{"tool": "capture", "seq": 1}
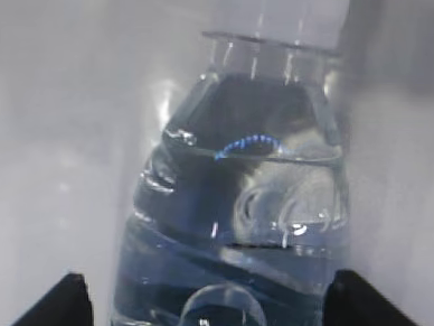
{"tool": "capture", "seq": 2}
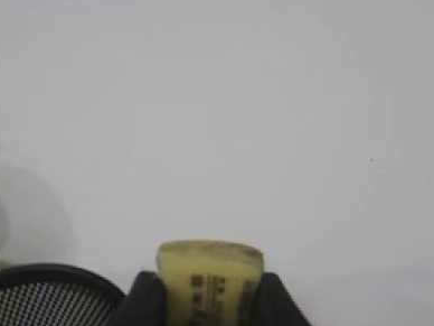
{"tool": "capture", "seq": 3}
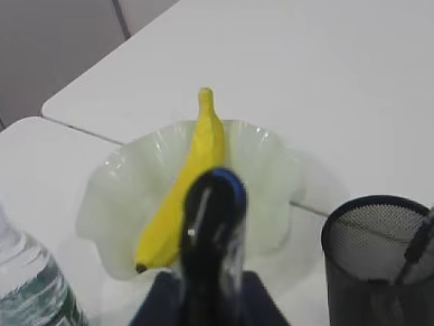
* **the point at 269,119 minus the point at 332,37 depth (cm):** -12.2
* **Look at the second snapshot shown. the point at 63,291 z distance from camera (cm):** 18.9
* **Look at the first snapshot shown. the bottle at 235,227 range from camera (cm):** 12.3
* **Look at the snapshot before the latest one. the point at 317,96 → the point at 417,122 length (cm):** 7.2
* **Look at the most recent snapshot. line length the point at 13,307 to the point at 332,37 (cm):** 59.5
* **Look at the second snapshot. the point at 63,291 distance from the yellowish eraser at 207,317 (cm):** 9.9
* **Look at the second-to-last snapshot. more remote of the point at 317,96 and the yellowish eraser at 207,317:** point at 317,96
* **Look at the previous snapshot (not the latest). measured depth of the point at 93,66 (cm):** 47.1
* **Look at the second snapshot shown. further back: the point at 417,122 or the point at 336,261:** point at 417,122
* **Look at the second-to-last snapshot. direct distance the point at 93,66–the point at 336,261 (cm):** 27.9
